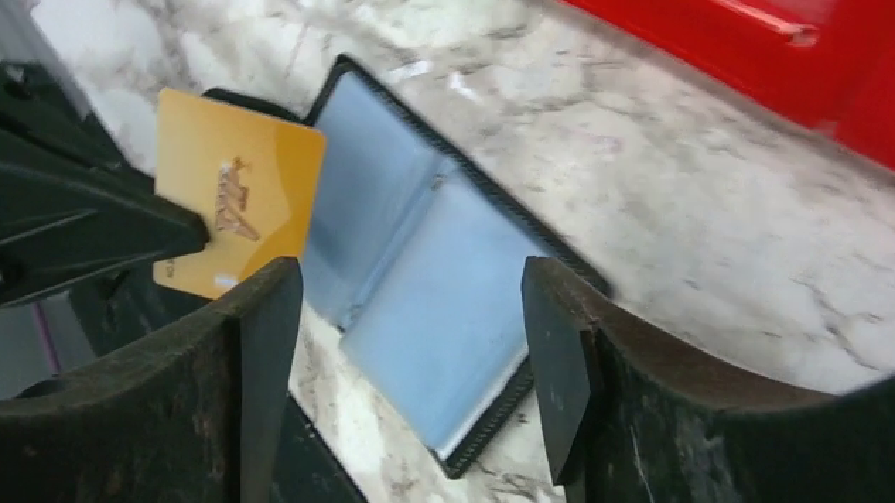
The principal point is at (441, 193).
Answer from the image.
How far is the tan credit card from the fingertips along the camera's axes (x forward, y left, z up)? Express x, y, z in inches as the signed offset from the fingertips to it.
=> 2.0, 2.3, 1.2
